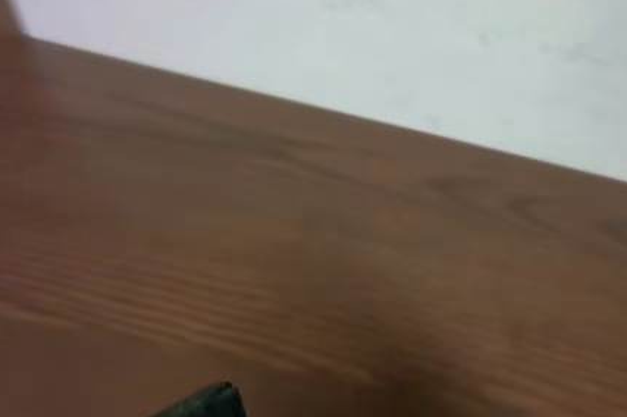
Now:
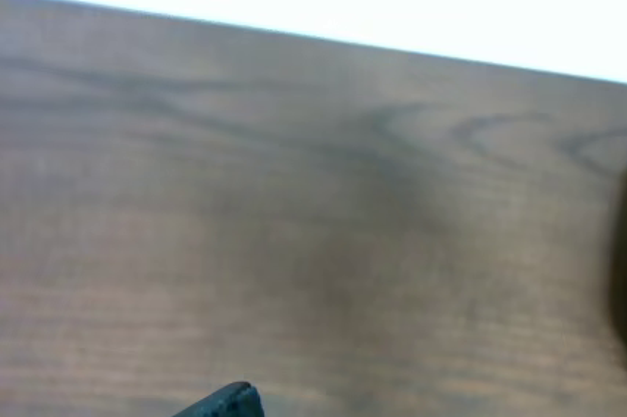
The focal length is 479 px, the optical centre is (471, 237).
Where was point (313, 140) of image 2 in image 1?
[393, 190]
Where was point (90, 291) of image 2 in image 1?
[192, 261]
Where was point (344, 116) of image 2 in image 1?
[420, 180]
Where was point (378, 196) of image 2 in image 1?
[441, 235]
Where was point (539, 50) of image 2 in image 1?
[584, 154]
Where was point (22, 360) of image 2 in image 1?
[125, 299]
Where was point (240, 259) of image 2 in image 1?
[318, 259]
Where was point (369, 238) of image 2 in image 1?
[430, 263]
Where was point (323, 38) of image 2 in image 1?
[411, 131]
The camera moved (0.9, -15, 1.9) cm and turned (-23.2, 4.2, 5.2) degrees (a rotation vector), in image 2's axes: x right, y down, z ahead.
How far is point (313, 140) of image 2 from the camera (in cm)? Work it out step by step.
Match in image 1: (393, 190)
Lens distortion: small
Without the rotation = (393, 190) rotated by (23.2, -4.2, -5.2) degrees = (329, -18)
Disparity in y = -18 − 140 = -158 px
Pixels from centre = -18 − 237 = -255 px
Depth = (focal length × move down − pixels from centre × move ahead) / disparity = (479 × (-15) − (-255) × 1.9) / (-158) = (-7185 − (-484.5)) / (-158) = -6700.5 / (-158) = 42.4 cm
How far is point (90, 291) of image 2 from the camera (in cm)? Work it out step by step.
Match in image 1: (192, 261)
Lens distortion: too large to triangulate
Estimated depth ≈ 33.7 cm
